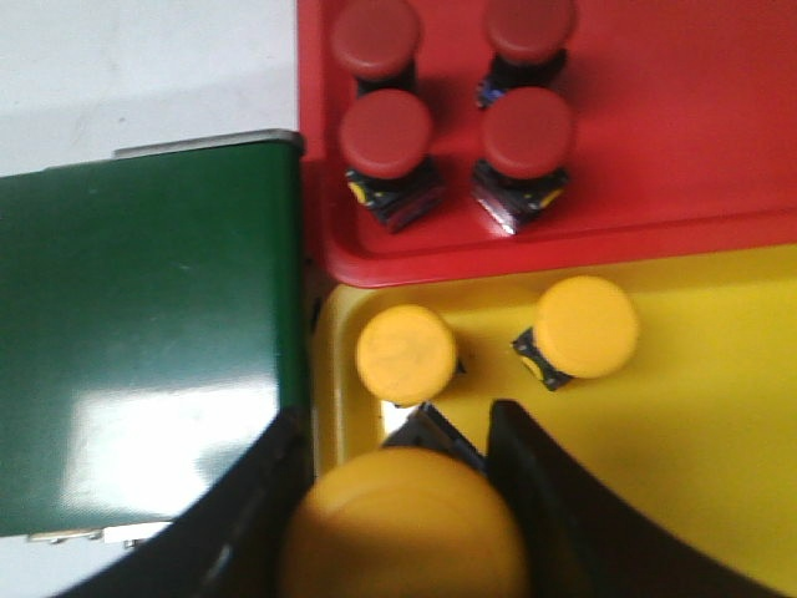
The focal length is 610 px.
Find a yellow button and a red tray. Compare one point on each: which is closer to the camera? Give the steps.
Yellow button: pixel (588, 323), depth ≈ 22.5 cm
Red tray: pixel (679, 87), depth ≈ 31.9 cm
Compare the depths: 22.5 < 31.9
Closer to the camera: yellow button
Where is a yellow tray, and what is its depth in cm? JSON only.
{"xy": [688, 432], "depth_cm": 28.4}
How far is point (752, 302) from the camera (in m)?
0.293
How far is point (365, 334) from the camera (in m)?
0.234
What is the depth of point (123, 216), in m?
0.260
